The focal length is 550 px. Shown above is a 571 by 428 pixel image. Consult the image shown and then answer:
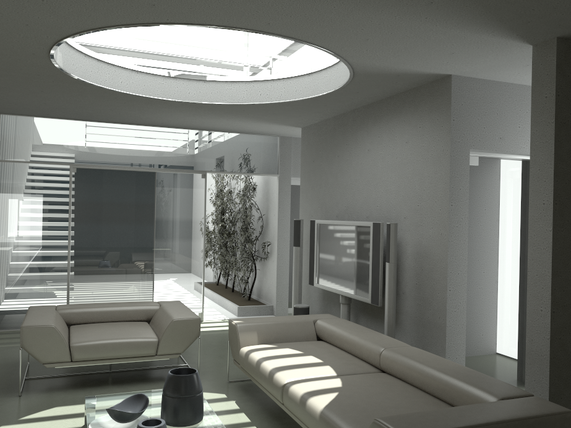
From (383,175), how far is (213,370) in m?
2.52

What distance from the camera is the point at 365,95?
17.5 ft

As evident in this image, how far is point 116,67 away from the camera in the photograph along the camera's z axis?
536cm

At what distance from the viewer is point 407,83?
4.81m

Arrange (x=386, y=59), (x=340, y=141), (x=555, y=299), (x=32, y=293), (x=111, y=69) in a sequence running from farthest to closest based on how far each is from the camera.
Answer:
(x=32, y=293), (x=340, y=141), (x=111, y=69), (x=386, y=59), (x=555, y=299)

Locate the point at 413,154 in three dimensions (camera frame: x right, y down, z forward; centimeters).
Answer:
(116, -54, 497)

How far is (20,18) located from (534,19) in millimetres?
3131

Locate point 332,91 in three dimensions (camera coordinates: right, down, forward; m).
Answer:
(0.44, -1.15, 5.15)

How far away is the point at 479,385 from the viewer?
3055 mm

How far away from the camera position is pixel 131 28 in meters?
4.39

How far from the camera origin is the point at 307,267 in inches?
281

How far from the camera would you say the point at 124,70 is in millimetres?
5434

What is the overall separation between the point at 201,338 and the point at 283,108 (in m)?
2.91

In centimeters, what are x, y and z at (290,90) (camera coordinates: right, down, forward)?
(5, -127, 564)

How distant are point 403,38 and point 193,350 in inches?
159

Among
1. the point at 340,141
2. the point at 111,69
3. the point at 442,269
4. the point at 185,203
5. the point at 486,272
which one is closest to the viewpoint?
the point at 442,269

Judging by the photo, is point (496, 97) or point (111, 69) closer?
point (496, 97)

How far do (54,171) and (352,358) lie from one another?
481 cm

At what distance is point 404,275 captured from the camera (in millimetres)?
5066

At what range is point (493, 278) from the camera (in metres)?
4.88

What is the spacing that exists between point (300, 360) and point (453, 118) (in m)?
2.30

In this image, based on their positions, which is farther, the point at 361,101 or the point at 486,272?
the point at 361,101

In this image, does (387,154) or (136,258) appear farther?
(136,258)
